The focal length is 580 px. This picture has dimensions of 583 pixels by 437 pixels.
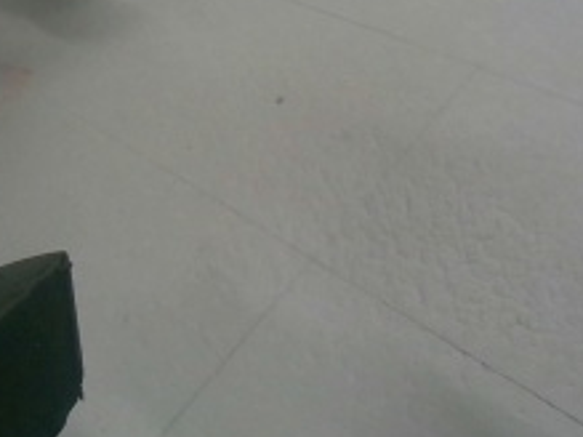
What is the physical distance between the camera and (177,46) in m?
0.235

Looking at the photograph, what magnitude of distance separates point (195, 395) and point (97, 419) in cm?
2.7

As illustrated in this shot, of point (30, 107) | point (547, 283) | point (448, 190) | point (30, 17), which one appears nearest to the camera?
point (547, 283)

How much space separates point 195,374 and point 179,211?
0.055m

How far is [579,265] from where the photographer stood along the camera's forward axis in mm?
153

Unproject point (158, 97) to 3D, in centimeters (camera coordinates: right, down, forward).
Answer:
(-4.9, -4.5, 21.9)

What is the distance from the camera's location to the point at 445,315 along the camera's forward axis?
0.151 meters

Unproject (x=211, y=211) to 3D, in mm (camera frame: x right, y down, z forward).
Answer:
(-25, -2, 184)

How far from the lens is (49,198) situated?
0.198 meters

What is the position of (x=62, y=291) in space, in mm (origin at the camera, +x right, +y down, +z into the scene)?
(-33, 11, 84)

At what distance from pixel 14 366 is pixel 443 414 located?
0.101m

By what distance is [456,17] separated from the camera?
0.715 ft

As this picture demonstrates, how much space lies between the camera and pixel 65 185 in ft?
0.659

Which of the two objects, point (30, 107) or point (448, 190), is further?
point (30, 107)

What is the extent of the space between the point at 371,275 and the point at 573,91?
0.094 m

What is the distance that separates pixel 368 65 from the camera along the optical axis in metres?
0.211

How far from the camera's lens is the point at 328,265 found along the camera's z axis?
166 millimetres

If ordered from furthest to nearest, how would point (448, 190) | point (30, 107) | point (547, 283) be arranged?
point (30, 107) > point (448, 190) > point (547, 283)

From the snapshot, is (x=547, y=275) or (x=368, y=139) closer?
(x=547, y=275)

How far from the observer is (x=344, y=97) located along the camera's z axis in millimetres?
203

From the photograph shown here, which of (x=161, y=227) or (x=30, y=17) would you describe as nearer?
(x=161, y=227)

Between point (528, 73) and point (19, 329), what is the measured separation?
0.179m

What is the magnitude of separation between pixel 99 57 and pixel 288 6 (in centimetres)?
7.9
